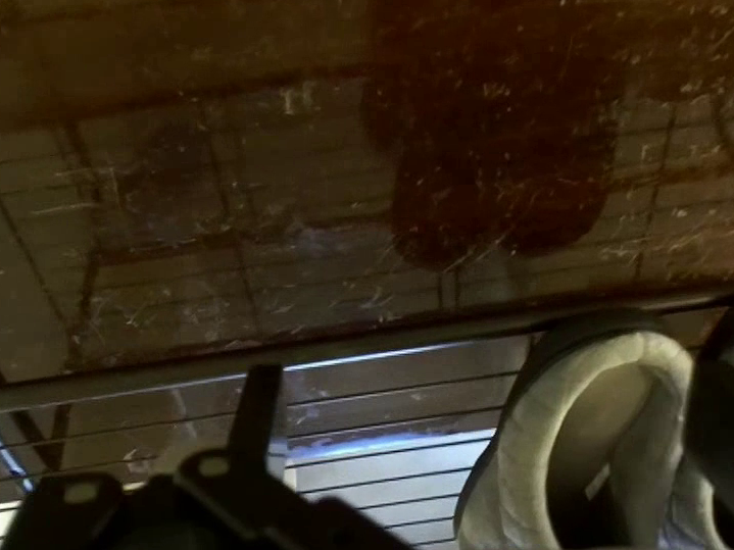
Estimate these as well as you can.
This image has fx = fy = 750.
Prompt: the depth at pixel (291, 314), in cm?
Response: 58.6 centimeters

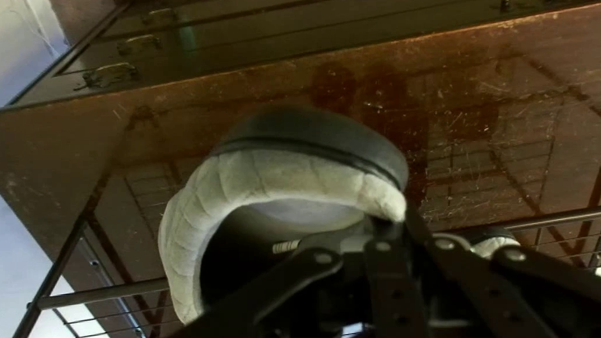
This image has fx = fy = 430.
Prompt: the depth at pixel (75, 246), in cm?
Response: 64.0 centimeters

